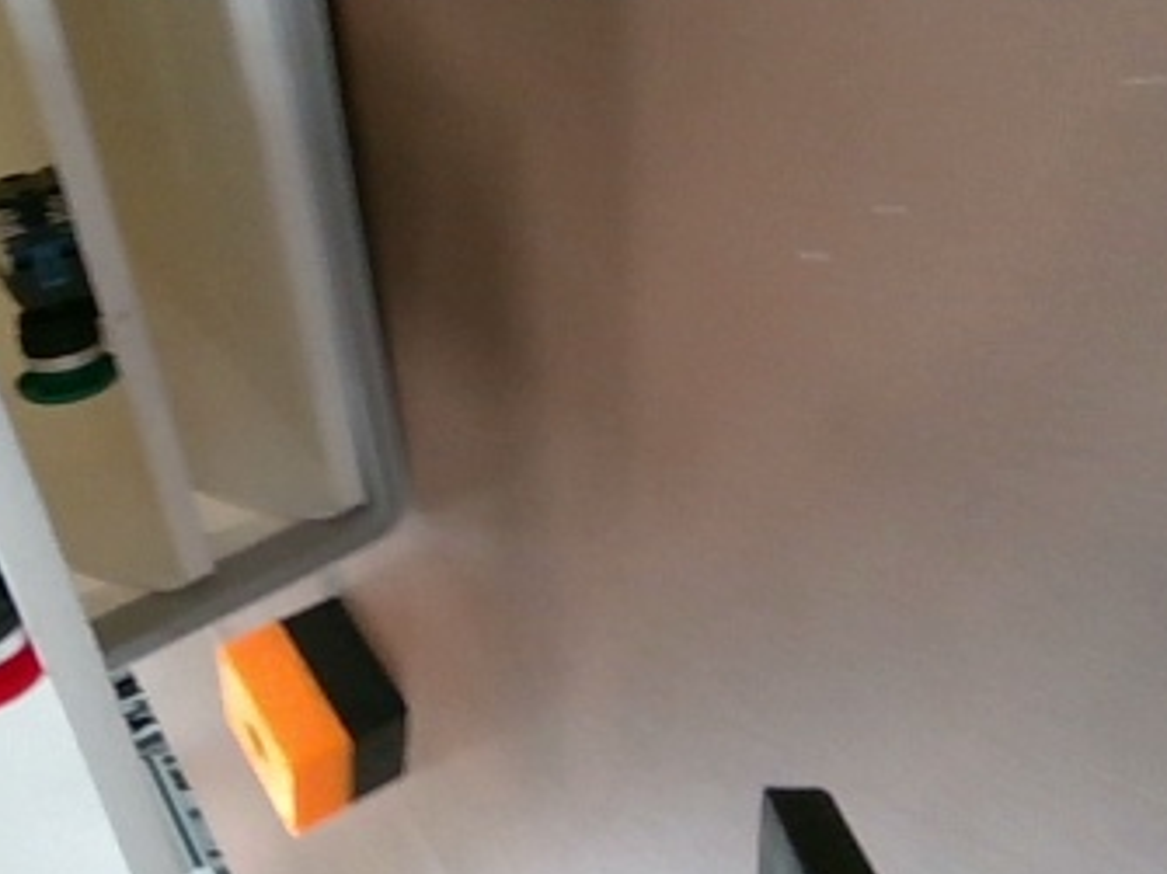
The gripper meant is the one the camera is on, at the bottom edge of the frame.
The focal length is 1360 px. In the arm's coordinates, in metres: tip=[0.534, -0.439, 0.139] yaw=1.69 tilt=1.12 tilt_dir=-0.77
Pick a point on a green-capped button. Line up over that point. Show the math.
Green-capped button: pixel (50, 329)
Going straight down, the gripper lands at: (1118, 425)
Error right in the picture ≈ -0.305 m
Error up in the picture ≈ -0.135 m, ignoring height (the point only appears above the landing spot because of the viewpoint)
Picture right, in the arm's axes = (cos(yaw), sin(yaw)) = (cos(1.69), sin(1.69)) = (-0.119, 0.993)
Picture up, in the arm's axes = (-sin(yaw), cos(yaw)) = (-0.993, -0.119)
Move = error right × picture right + error up × picture up = -0.305 × (-0.119, 0.993) + (-0.135) × (-0.993, -0.119) = (0.170, -0.287) m
Target = tip + move = (0.534, -0.439) + (0.170, -0.287) = (0.704, -0.726) m
Length of the move = √(0.170² + (-0.287)²) = 0.334 m
Lined up already (within 0.02 m)? 0.334 ≥ 0.02, so no
